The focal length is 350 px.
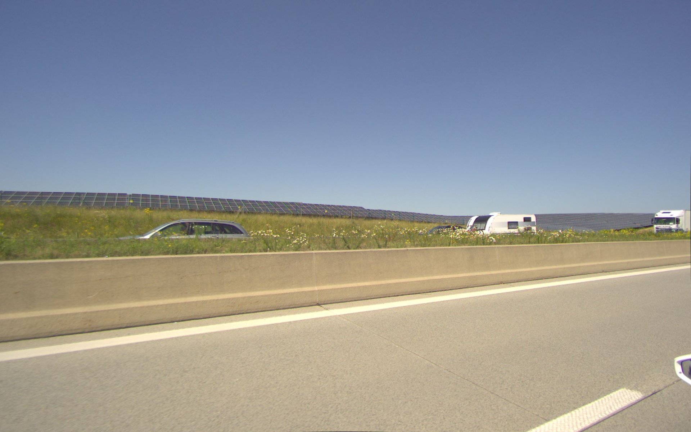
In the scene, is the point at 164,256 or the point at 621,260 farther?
the point at 621,260

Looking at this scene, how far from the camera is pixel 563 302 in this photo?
21.5 ft

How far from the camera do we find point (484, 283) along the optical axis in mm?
8251

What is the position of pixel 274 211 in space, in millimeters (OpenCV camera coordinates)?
(-6686, -625, 32065)

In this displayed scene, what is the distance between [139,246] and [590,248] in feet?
41.0

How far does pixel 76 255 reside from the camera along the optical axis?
5.33 meters

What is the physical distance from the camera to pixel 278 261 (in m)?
6.01

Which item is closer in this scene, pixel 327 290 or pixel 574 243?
pixel 327 290

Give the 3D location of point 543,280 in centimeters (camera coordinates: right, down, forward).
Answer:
(486, 149, 879)

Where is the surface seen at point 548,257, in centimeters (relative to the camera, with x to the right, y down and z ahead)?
(565, 107, 1001)

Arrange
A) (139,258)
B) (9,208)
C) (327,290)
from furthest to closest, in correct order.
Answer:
(9,208), (327,290), (139,258)

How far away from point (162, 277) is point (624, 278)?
1079 cm

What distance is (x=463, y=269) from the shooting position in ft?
27.2

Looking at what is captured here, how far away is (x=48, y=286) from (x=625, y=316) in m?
8.30

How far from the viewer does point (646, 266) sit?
467 inches

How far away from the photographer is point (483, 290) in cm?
748

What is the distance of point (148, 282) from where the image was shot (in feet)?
16.5

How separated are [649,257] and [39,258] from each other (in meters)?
17.5

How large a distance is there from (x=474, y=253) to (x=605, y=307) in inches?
113

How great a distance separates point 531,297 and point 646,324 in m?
1.83

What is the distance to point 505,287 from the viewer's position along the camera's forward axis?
7861 mm

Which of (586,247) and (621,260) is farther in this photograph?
(621,260)

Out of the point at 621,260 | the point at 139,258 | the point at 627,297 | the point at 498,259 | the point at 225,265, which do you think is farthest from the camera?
the point at 621,260
